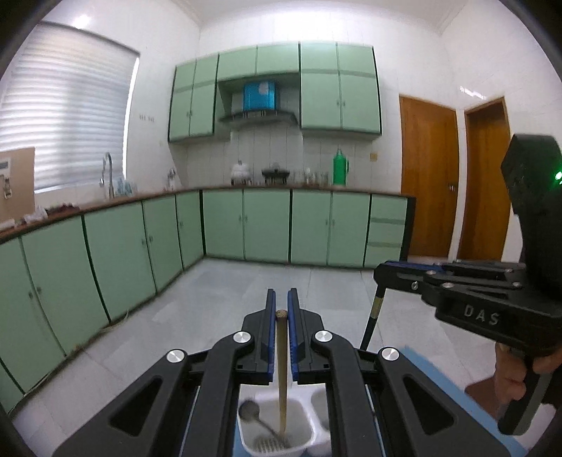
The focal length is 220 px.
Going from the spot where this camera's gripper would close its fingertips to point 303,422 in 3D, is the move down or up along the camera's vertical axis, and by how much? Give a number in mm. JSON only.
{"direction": "down", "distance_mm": 154}

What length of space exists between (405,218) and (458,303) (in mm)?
2020

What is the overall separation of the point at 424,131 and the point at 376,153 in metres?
0.755

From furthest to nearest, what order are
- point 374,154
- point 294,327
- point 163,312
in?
point 374,154 → point 163,312 → point 294,327

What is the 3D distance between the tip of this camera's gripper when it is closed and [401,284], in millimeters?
84

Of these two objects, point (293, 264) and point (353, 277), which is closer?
point (353, 277)

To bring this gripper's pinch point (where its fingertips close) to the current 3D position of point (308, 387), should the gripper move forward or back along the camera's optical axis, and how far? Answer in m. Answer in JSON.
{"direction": "forward", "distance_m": 0.077}

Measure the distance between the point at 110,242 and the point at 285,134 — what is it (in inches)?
81.65

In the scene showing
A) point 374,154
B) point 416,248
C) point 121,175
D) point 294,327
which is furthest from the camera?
point 416,248

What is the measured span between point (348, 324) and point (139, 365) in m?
1.246

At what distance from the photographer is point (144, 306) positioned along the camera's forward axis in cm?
129.7

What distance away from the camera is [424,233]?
2287 mm

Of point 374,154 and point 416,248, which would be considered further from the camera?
point 416,248

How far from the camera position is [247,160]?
2.436m

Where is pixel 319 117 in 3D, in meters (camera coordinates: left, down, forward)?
(-0.357, -1.135, 1.760)

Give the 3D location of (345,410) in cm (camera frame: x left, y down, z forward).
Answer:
(-1.7, 4.6, 4.2)

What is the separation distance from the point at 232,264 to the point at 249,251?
225mm

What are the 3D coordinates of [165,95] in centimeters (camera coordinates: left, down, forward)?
(135.6, -168.2, 183.6)

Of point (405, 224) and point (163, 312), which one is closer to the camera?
point (163, 312)

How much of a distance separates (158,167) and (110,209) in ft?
4.164

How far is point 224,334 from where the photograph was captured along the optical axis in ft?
3.745

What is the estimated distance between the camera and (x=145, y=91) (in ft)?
4.956

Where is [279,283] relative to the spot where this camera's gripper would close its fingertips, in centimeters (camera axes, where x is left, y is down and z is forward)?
(1.8, 33.4, 166.0)

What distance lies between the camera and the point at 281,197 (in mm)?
1944

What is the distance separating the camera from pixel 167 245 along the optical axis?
5.199 feet

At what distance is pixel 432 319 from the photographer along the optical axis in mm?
1165

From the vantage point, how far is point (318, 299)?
1.535 meters
